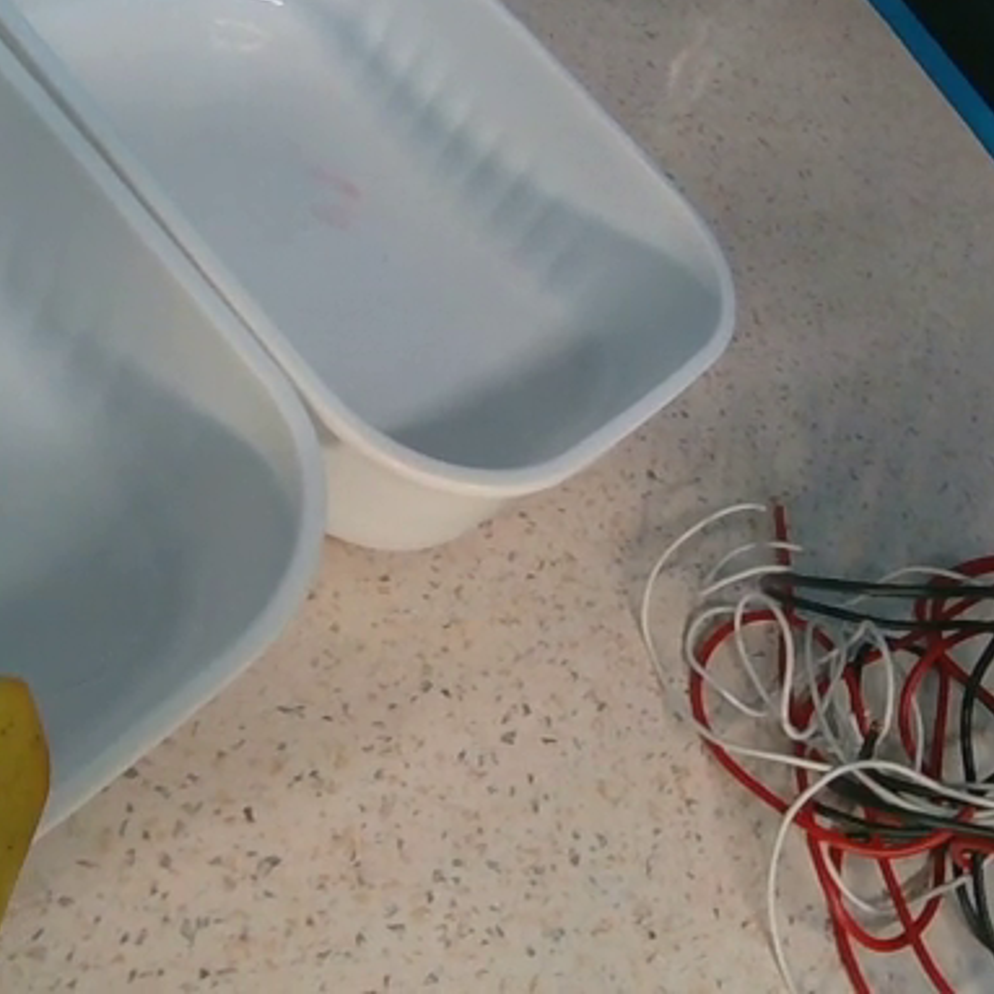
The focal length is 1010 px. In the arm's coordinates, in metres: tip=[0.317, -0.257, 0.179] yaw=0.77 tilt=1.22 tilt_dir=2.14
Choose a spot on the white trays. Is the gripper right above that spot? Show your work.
White trays: pixel (478, 499)
Going straight down, the gripper lands at: (172, 986)
Offset right in the picture: about 0.039 m
Offset up in the picture: about 0.099 m
Picture right, in the arm's axes = (cos(yaw), sin(yaw)) = (cos(0.77), sin(0.77)) = (0.718, 0.696)
Picture up, in the arm's axes = (-sin(yaw), cos(yaw)) = (-0.696, 0.718)
Move = offset right * picture right + offset up * picture up = 0.039 * (0.718, 0.696) + 0.099 * (-0.696, 0.718) = (-0.041, 0.098) m
Goal = tip + move = (0.317, -0.257) + (-0.041, 0.098) = (0.276, -0.159) m
Length of the move = sqrt((-0.041)^2 + 0.098^2) = 0.106 m
Lined up (within 0.02 m)? 0.106 >= 0.02, so no
